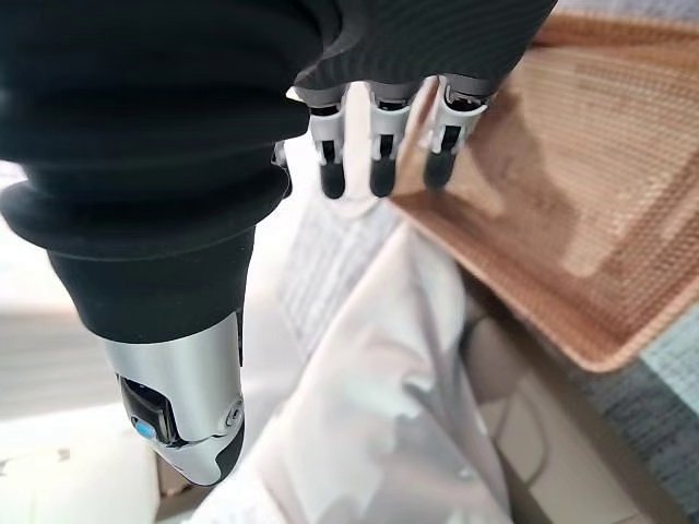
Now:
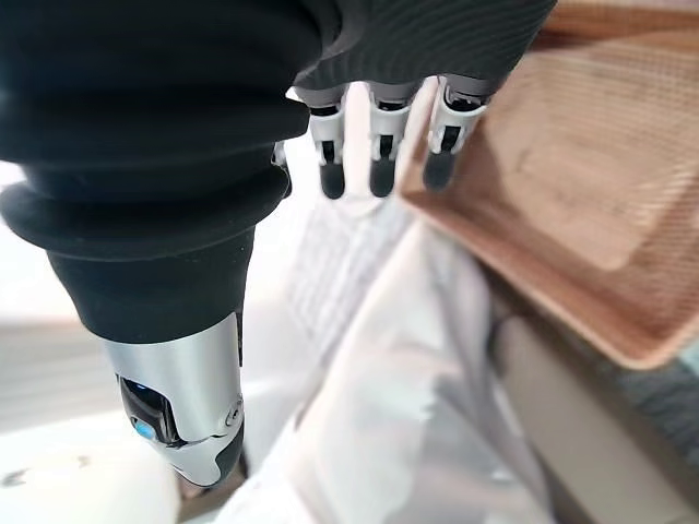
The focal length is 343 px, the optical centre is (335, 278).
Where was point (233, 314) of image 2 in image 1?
on the gripper
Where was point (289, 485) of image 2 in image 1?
[258, 476]
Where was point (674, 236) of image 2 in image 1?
[646, 246]
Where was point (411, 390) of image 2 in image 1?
[382, 386]
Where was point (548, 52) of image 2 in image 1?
[534, 63]
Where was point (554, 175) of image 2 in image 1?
[534, 183]
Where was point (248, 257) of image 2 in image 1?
on the gripper
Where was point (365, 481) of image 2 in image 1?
[332, 475]
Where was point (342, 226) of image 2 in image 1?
[334, 227]
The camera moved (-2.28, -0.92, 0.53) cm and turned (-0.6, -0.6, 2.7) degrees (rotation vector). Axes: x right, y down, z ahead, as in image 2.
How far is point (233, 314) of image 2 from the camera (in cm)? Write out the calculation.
Same point in image 1: it moves with the camera, so can't triangulate
Depth by eye: about 7.2 cm
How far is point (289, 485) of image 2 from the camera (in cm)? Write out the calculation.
Same point in image 1: (258, 476)
Lens distortion: small
With the camera's turn undone = (258, 476) rotated by (0.6, 0.6, -2.7) degrees = (271, 474)
Parallax in x = 271 - 289 = -18 px
Pixels from centre = 271 - 335 = -64 px
Depth = (focal length * move right - pixels from centre * move ahead) / parallax = (343 * (-2.28) - (-64) * 0.53) / (-18) = (-782.04 - (-33.92)) / (-18) = -748.12 / (-18) = 41.6 cm
